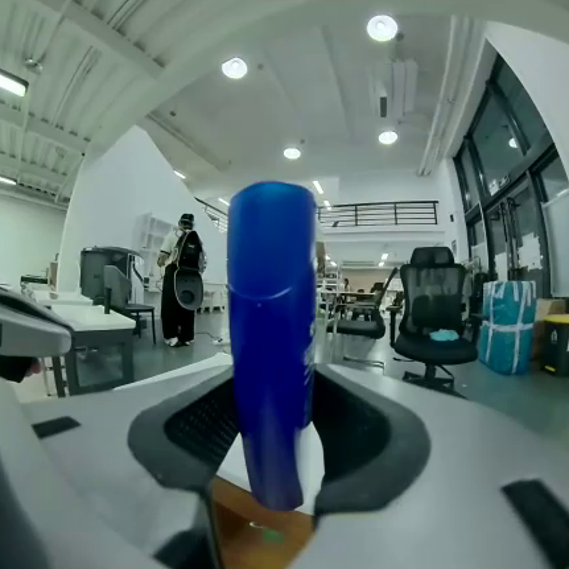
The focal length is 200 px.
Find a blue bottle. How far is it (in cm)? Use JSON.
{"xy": [273, 314], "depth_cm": 7.6}
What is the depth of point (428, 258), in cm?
138.4
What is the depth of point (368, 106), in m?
3.942
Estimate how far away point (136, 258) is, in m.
2.107
